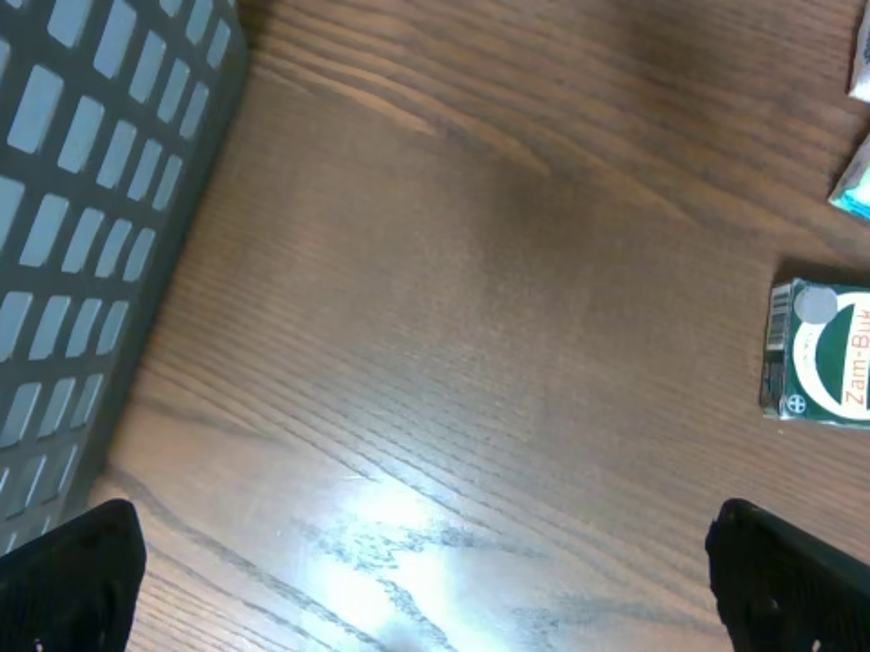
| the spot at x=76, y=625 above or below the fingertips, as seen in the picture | below |
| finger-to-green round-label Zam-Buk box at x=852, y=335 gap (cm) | 25.2 |
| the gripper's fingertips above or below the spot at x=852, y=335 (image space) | below |
